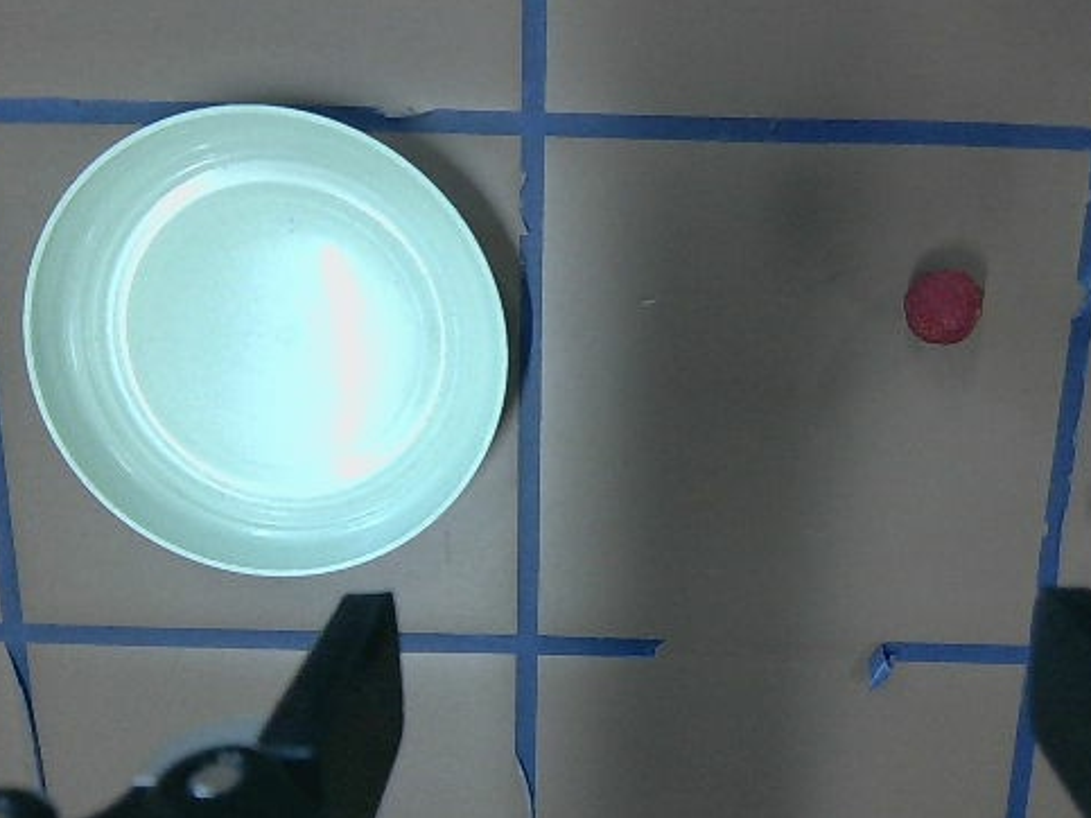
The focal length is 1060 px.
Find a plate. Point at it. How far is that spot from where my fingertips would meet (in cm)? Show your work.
Where the fingertips would meet: pixel (713, 622), depth: about 15.9 cm
Plate: pixel (269, 335), depth: about 44.7 cm
Forward = object depth - fingertip depth = 44.7 - 15.9 = 28.8 cm
Right of the fingertips: about -16.7 cm
Down from the fingertips: about -5.1 cm
Straight-line distance = sqrt(forward^2 + right^2 + down^2) = sqrt(28.8^2 + (-16.7)^2 + (-5.1)^2) = 33.7 cm
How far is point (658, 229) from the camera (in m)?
0.442
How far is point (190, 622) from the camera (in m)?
0.483
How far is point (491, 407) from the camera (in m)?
0.439
